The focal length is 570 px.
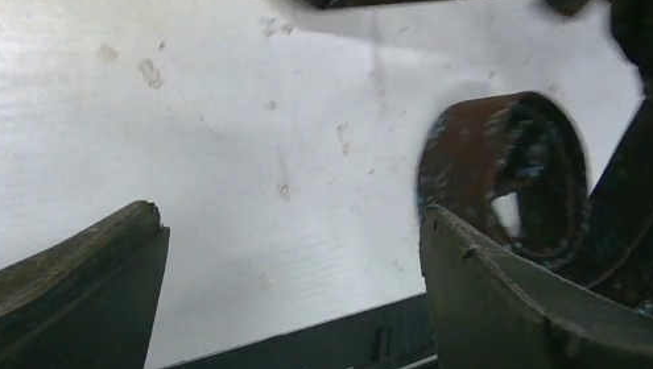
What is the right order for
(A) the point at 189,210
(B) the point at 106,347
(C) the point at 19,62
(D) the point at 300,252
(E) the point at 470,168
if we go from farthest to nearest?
(E) the point at 470,168, (D) the point at 300,252, (A) the point at 189,210, (C) the point at 19,62, (B) the point at 106,347

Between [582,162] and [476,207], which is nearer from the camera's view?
[476,207]

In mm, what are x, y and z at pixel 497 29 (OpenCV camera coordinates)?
(96, -87, 318)

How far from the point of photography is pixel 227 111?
0.23 m

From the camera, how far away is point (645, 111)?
265 millimetres

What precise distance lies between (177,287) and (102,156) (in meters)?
0.06

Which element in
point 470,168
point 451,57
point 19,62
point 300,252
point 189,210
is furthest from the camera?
point 451,57

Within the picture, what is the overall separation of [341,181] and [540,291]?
0.17 metres

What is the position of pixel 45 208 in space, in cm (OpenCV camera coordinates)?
(-9.4, 0.8, 18.8)

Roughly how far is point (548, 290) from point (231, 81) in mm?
165

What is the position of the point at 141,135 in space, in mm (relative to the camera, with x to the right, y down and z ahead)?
(-68, -18, 206)

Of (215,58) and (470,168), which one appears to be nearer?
(215,58)

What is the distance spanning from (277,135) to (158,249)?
0.330 feet

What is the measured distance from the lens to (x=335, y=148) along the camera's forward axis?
0.26m

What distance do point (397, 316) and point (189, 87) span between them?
0.478 feet

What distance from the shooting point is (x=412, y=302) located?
282mm

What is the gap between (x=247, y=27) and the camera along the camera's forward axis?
0.23 metres

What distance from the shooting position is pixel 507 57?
1.057 ft

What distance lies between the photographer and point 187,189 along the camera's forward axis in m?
0.22

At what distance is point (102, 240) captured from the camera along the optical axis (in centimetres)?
11.1

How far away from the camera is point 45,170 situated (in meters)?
0.19

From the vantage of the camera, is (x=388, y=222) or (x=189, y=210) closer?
(x=189, y=210)

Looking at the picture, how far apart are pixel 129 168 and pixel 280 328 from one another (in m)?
0.09
